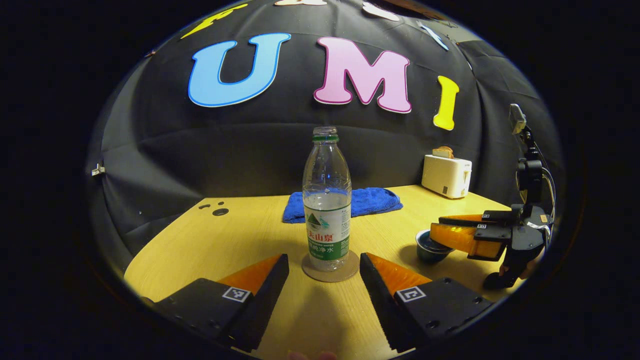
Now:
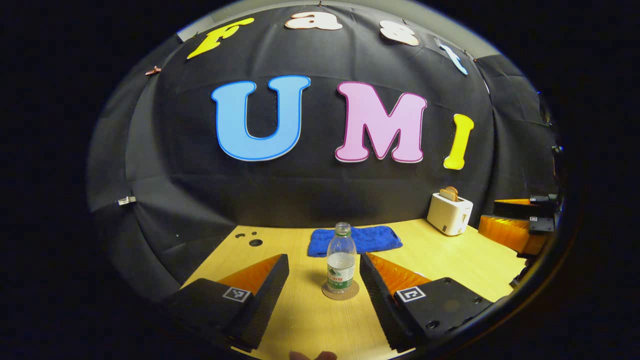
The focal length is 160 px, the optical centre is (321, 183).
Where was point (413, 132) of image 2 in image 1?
[398, 83]
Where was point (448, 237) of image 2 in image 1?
[450, 200]
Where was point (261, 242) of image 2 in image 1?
[227, 211]
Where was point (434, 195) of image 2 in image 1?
[426, 156]
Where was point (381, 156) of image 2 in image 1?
[365, 101]
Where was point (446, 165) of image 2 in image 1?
[436, 123]
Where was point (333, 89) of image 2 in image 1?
[313, 42]
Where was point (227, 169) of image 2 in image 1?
[193, 123]
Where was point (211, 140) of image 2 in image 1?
[182, 96]
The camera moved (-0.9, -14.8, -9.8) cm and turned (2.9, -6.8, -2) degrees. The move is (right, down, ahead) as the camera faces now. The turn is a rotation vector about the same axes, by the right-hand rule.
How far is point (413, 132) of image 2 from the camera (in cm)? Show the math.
In image 1: (398, 83)
Lens distortion: too large to triangulate
Depth by eye ~ 48.7 cm
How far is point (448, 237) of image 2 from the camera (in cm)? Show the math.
In image 1: (450, 200)
Lens distortion: too large to triangulate
Depth by eye ~ 48.7 cm
